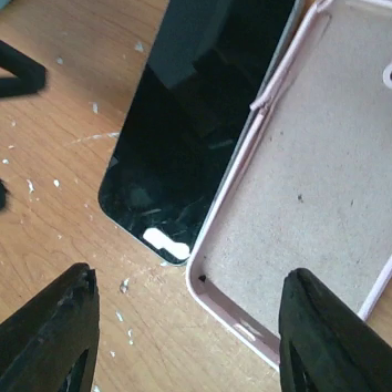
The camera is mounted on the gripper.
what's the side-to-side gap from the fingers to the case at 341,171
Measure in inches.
Right: 2.4 in
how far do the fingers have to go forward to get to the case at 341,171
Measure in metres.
0.081 m
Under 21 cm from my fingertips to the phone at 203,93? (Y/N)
Y
